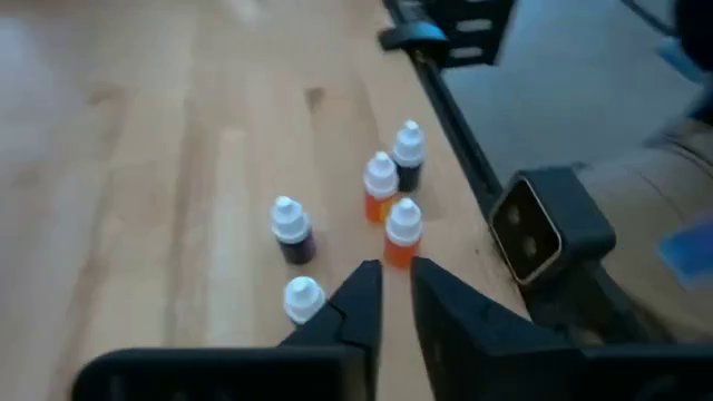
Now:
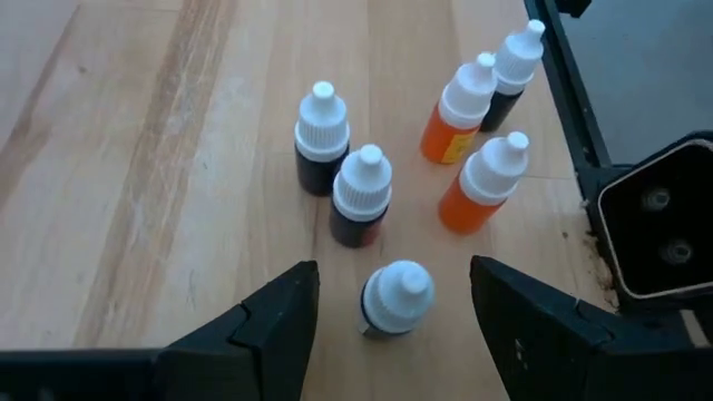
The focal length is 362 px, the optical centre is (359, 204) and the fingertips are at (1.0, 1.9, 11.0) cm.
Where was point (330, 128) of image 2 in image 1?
[293, 223]
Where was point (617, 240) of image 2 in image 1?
[505, 246]
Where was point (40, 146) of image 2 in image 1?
[105, 276]
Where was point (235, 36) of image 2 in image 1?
[220, 165]
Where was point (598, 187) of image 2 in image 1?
[489, 213]
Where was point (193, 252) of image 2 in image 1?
[221, 321]
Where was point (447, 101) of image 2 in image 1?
[369, 184]
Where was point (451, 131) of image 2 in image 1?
[378, 202]
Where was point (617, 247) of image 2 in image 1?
[506, 251]
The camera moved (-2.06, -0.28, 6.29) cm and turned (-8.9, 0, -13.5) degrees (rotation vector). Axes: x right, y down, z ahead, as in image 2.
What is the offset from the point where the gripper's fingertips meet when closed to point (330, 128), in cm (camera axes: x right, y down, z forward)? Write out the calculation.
In image 1: (293, 223)
Lens distortion: small
With the camera's turn undone = (293, 223) rotated by (8.9, 0, 13.5) degrees = (297, 151)
Disparity in x = 297 - 330 = -33 px
Pixels from centre = 297 - 359 = -62 px
Depth = (focal length * move right - pixels from centre * move ahead) / disparity = (362 * (-2.06) - (-62) * 6.29) / (-33) = (-745.72 - (-389.98)) / (-33) = -355.74 / (-33) = 10.8 cm
Right of the camera = (x - centre x) * depth / focal length = (330 - 359) * 10.8 / 362 = -0.9 cm
Down from the camera = (y - centre y) * depth / focal length = (128 - 204) * 10.8 / 362 = -2.3 cm
Offset = (right, down, depth) - fingertips = (-0.9, -2.3, 10.8) - (1.0, 1.9, 11.0) = (-1.9, -4.2, -0.2) cm
Would closing now pinch that exact spot? no
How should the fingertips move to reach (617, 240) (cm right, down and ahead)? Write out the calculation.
In image 1: (505, 246)
Lens distortion: small
With the camera's turn undone = (505, 246) rotated by (8.9, 0, 13.5) degrees = (496, 223)
Disparity in x = 496 - 617 = -121 px
Pixels from centre = 496 - 359 = 137 px
Depth = (focal length * move right - pixels from centre * move ahead) / disparity = (362 * (-2.06) - 137 * 6.29) / (-121) = (-745.72 - 861.73) / (-121) = -1607.45 / (-121) = 13.3 cm
Right of the camera = (x - centre x) * depth / focal length = (617 - 359) * 13.3 / 362 = 9.5 cm
Down from the camera = (y - centre y) * depth / focal length = (240 - 204) * 13.3 / 362 = 1.3 cm
Offset = (right, down, depth) - fingertips = (9.5, 1.3, 13.3) - (1.0, 1.9, 11.0) = (8.5, -0.6, 2.3) cm
Would closing now pinch that exact spot? no
